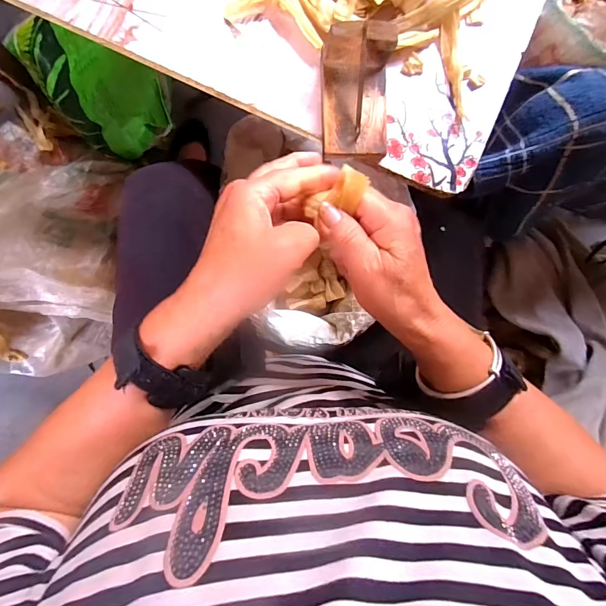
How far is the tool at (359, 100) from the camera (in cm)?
36.7
